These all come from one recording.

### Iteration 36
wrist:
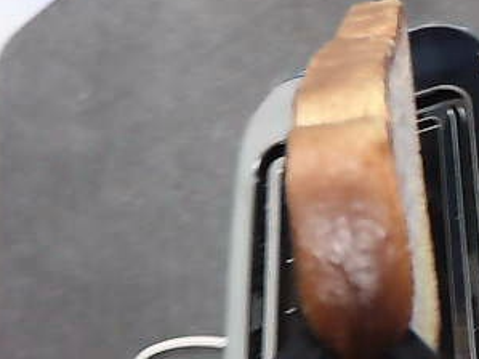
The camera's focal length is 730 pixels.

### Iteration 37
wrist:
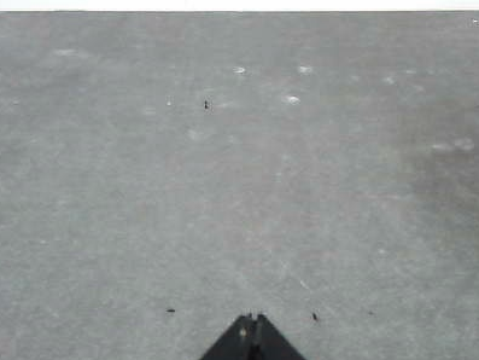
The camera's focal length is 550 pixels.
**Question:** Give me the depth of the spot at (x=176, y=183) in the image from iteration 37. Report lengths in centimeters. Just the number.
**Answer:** 36.9

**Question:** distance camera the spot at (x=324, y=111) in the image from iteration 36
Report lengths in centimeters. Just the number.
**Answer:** 11.9

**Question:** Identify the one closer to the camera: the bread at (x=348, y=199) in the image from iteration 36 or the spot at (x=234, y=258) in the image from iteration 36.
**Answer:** bread at (x=348, y=199) in the image from iteration 36

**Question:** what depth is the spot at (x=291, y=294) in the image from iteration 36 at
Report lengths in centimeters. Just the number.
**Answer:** 35.4

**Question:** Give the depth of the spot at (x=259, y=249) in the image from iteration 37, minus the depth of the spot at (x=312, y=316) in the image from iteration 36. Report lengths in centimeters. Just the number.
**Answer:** 19.8

